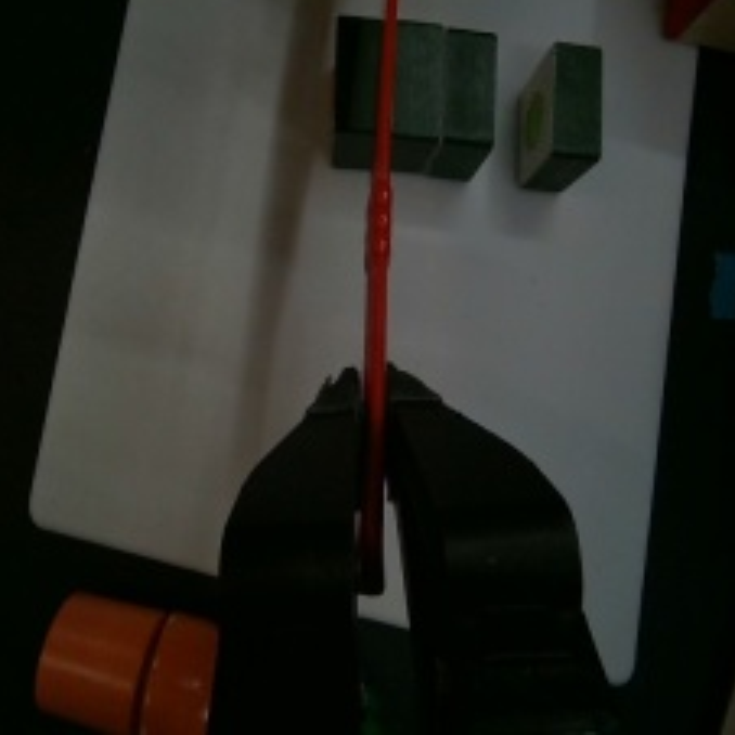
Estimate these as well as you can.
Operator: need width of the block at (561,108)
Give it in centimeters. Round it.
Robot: 4 cm
